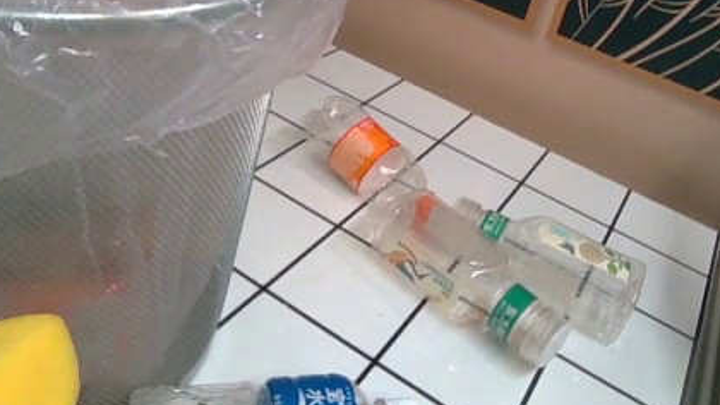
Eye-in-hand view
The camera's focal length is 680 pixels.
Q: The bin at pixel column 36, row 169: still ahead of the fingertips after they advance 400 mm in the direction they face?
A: No
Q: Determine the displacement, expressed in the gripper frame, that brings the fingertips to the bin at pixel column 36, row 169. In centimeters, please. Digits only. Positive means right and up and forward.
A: (-13.8, -6.2, 14.6)
